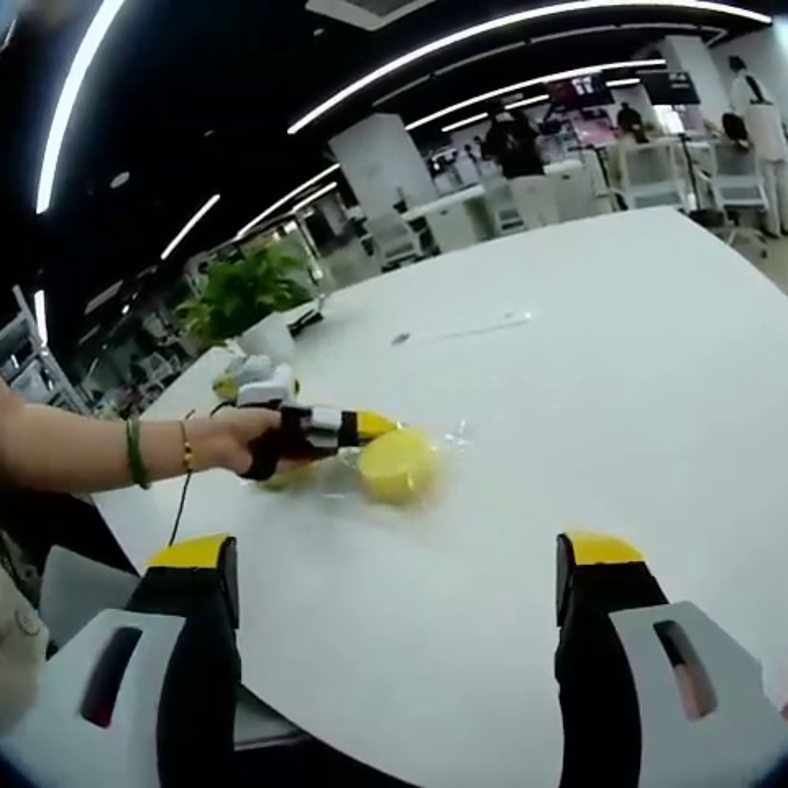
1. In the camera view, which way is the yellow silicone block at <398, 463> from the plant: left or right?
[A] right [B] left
A
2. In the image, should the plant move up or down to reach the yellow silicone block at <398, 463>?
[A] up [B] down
B
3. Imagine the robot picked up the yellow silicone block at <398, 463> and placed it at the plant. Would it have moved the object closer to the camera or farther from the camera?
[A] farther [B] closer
A
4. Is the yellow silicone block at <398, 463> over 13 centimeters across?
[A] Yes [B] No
B
